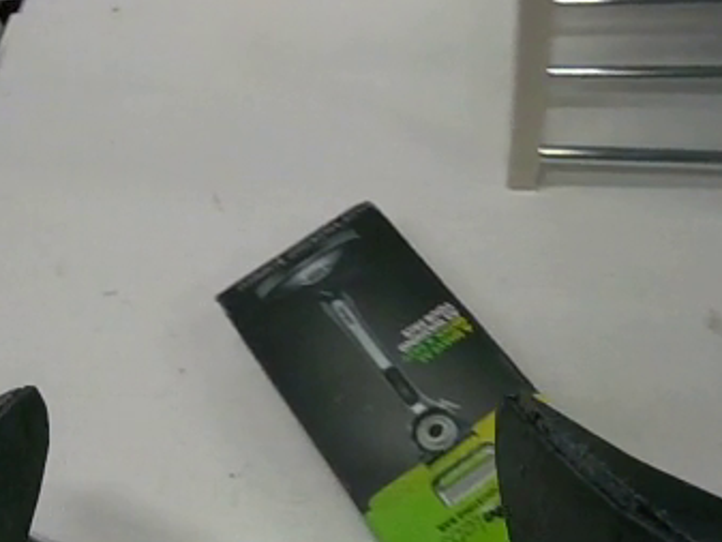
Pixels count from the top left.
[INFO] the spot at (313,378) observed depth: 400 millimeters
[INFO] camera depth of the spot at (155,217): 526 millimeters
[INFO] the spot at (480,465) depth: 371 millimeters
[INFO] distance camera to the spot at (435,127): 534 millimeters
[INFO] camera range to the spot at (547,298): 466 millimeters
